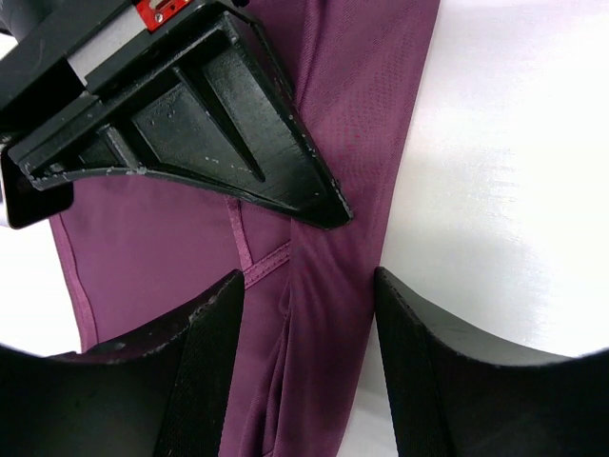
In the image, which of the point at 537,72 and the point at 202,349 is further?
the point at 537,72

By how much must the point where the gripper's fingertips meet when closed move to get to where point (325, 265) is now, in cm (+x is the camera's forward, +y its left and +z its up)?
(0.1, -0.8, 0.5)

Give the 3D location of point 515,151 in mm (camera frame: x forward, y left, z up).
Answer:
(131, -73, 28)

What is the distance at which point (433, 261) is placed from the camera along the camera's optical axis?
0.472 ft

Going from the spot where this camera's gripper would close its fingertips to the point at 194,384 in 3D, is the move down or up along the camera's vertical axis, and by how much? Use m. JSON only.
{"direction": "down", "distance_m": 0.018}

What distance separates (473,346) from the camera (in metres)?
0.077

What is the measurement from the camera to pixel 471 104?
0.138 meters

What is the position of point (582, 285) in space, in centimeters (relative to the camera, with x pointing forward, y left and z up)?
(12.1, -8.9, -1.8)

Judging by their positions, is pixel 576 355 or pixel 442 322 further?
pixel 576 355

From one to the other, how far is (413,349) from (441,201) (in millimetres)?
69

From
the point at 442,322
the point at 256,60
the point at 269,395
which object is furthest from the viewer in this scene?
the point at 269,395

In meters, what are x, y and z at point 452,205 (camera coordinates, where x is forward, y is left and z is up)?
(0.141, -0.054, 0.009)

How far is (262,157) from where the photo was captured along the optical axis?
13.5 cm

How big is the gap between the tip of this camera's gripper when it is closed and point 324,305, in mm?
14

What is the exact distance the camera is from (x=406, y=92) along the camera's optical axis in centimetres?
14.5

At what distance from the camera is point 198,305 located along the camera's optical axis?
0.107m

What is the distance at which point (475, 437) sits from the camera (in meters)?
0.063

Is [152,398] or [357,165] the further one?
[357,165]

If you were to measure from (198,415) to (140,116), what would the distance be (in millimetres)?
101

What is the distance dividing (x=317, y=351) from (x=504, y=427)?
0.102 metres

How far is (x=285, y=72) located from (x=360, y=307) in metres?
0.101

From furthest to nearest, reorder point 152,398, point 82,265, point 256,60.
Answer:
point 82,265 > point 256,60 > point 152,398

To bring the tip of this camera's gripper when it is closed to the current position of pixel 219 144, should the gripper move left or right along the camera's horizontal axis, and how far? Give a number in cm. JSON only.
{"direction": "left", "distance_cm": 3.1}

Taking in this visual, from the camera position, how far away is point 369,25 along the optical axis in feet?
0.492

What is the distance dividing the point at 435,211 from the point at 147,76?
11.1 cm

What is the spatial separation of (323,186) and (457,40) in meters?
0.077

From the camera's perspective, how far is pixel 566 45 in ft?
0.408
